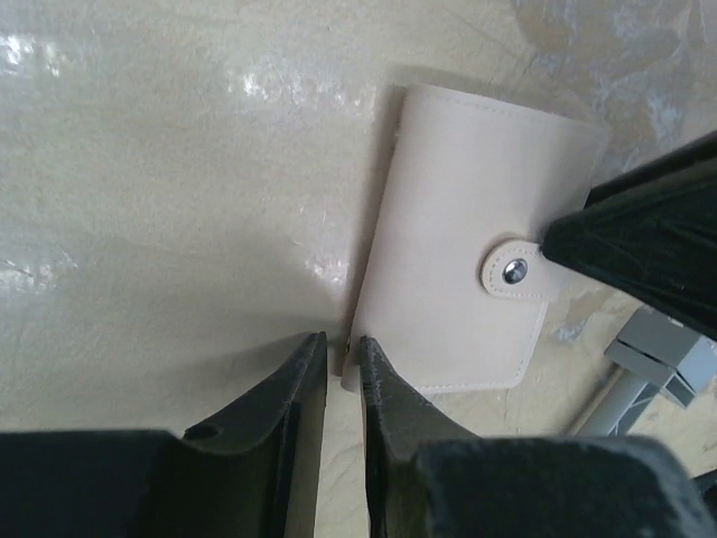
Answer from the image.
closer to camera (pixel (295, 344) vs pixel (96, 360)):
pixel (96, 360)
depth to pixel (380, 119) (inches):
5.3
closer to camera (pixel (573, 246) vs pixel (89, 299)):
pixel (89, 299)
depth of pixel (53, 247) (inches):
4.4
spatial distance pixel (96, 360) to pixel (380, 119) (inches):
4.4
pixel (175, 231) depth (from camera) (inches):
4.8
